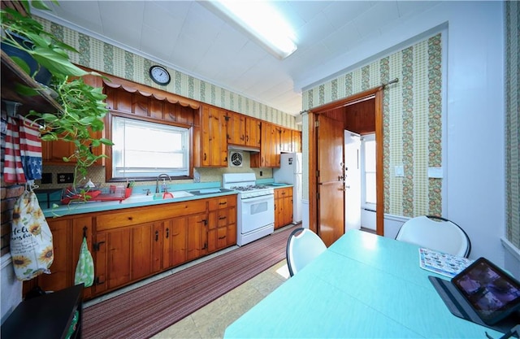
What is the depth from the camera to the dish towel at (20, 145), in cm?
89.3
